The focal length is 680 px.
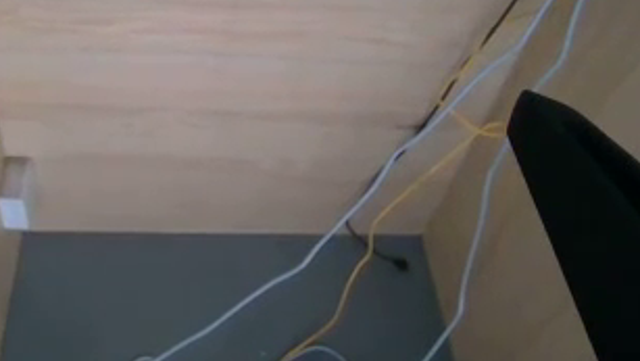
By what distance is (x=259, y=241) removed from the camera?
127.0 centimetres

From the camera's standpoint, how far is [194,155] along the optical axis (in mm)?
1095

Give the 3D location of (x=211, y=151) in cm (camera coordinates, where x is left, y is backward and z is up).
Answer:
(17.2, -109.2, 4.4)

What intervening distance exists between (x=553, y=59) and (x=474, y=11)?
0.116m

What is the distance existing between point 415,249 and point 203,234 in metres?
0.388

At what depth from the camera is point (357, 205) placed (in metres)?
1.252

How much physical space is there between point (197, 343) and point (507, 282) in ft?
1.598

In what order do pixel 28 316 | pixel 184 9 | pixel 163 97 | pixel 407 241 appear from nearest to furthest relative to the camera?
pixel 184 9 < pixel 163 97 < pixel 28 316 < pixel 407 241

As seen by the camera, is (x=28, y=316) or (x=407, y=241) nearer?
(x=28, y=316)

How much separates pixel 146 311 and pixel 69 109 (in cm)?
37.7

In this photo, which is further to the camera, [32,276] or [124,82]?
[32,276]

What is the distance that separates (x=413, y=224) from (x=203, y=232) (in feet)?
1.251

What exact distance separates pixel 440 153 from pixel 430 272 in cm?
24.3

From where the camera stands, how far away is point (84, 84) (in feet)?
3.088

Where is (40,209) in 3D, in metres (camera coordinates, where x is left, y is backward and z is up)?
(0.474, -1.137, -0.053)

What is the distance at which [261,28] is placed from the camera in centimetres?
91.9

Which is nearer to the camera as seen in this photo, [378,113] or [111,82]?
[111,82]

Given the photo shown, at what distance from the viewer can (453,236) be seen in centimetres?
122.1

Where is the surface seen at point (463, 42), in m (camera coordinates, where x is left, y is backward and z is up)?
(-0.195, -0.997, 0.190)

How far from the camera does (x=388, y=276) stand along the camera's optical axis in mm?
1283

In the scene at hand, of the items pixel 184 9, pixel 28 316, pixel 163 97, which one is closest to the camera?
pixel 184 9

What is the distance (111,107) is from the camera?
98.3 centimetres

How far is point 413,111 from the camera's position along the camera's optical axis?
1.093 meters
